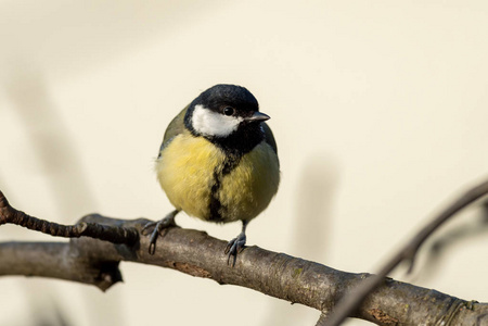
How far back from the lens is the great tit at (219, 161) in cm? 42.7 cm.
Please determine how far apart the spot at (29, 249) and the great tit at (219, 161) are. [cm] 9.8 cm.
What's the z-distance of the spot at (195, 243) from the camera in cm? 38.9 cm.
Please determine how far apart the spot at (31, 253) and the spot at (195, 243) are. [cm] 8.8 cm.
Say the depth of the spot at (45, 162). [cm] 38.8 cm.
